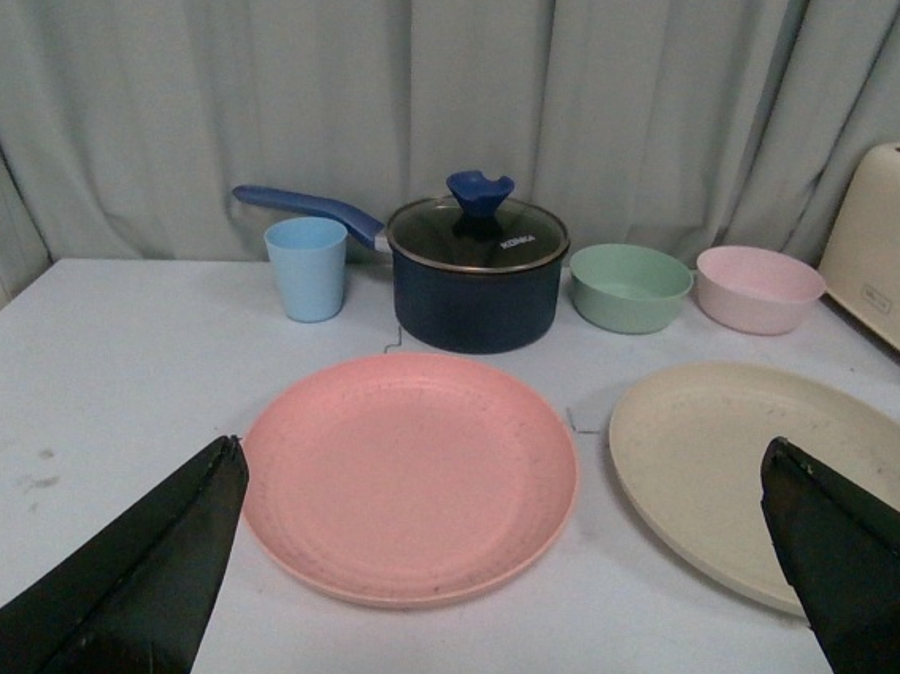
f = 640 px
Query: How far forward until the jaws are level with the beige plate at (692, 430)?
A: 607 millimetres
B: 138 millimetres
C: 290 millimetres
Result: C
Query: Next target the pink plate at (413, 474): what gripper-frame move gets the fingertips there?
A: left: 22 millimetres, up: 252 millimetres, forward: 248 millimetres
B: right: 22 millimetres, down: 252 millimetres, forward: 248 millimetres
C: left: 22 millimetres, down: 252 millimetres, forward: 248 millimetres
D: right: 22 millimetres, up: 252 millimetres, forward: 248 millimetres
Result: C
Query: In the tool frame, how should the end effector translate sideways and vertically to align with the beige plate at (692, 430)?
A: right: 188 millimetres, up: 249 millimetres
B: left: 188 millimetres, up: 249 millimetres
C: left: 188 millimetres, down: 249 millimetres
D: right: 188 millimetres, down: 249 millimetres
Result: D
